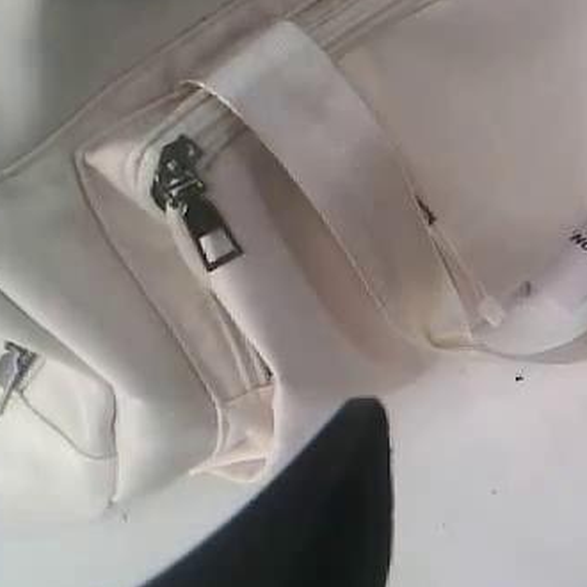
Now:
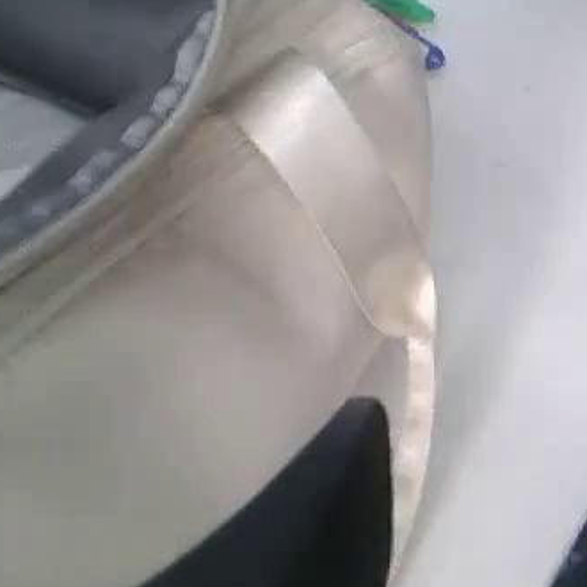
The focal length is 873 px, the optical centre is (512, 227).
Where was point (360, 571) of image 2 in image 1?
on the gripper
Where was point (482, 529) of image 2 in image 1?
out of view
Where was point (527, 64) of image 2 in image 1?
out of view
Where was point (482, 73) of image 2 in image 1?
out of view
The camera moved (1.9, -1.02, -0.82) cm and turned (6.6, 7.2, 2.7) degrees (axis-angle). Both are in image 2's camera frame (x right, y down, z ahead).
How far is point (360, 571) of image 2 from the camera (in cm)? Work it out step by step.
Same point in image 1: it moves with the camera, so can't triangulate
Estimated depth ≈ 9.8 cm
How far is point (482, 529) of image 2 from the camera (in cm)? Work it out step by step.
Same point in image 1: out of view, so can't triangulate
Estimated depth ≈ 37.2 cm
